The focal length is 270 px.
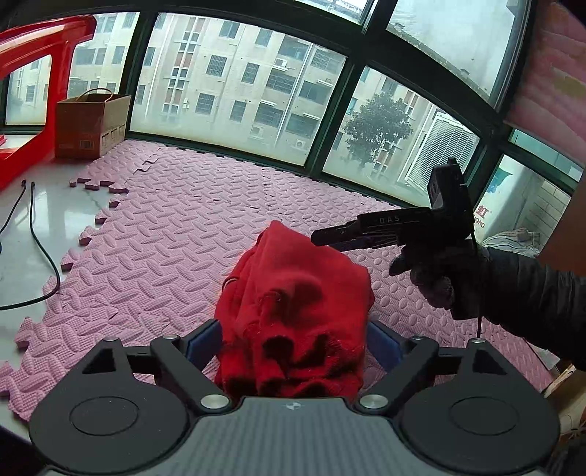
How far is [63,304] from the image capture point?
199 millimetres

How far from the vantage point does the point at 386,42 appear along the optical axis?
55.8cm

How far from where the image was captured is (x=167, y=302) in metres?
0.26

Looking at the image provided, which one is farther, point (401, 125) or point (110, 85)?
point (401, 125)

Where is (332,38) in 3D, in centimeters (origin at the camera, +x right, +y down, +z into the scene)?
(10.1, -59.1, 55.0)

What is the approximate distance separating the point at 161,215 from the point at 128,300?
0.18 meters

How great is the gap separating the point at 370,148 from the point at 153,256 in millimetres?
744

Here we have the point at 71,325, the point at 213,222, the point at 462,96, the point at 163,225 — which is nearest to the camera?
the point at 71,325

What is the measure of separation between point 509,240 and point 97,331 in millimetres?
1029

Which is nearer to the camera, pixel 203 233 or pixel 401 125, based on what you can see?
pixel 203 233

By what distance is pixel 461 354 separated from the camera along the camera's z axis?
0.266 feet

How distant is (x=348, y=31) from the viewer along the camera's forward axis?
1.762ft

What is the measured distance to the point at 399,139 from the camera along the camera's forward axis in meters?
0.80

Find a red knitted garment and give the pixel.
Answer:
(293, 315)

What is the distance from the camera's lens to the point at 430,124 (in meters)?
0.77

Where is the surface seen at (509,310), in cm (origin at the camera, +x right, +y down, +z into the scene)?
(26.8, 6.5, 25.8)

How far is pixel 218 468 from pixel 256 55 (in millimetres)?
816

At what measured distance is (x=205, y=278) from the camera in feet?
1.02
